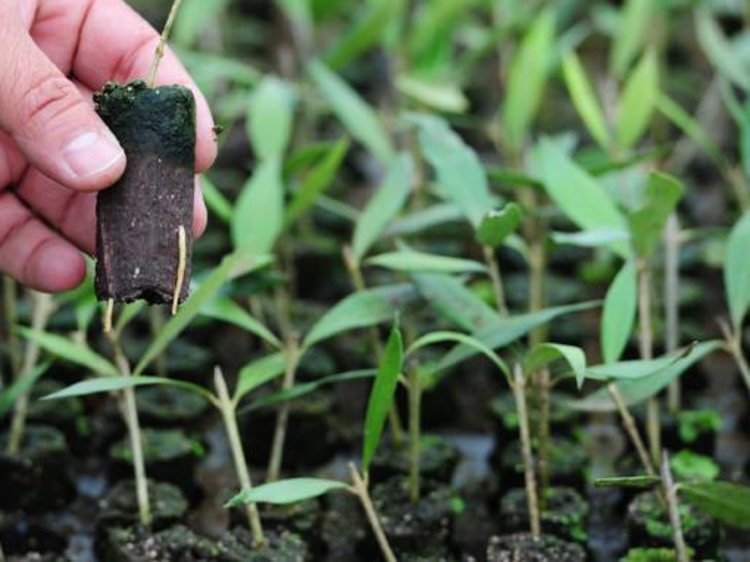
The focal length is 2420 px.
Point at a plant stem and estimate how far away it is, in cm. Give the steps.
Position in the image: (647, 352)
Endpoints: (641, 258), (655, 459)
Size in the image = sqrt((655 - 641)**2 + (459 - 258)**2) = 201 px
Real size ~ 6.4 cm
Depth = focal length * real size / size in the image = 2420 * 6.4 / 201 = 77.1 cm
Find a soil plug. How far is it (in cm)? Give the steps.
Position in the image: (147, 196)
Endpoints: (141, 299), (153, 87)
Size in the image = sqrt((153 - 141)**2 + (299 - 87)**2) = 212 px
Real size ~ 6.0 cm
Depth = focal length * real size / size in the image = 2420 * 6.0 / 212 = 68.5 cm
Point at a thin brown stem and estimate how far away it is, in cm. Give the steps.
Position in the image: (237, 453)
Endpoints: (216, 367), (259, 546)
Size in the image = sqrt((259 - 216)**2 + (546 - 367)**2) = 184 px
Real size ~ 5.6 cm
Depth = focal length * real size / size in the image = 2420 * 5.6 / 184 = 73.7 cm
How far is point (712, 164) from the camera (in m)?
0.993
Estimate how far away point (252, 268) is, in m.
0.753
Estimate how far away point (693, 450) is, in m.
0.800
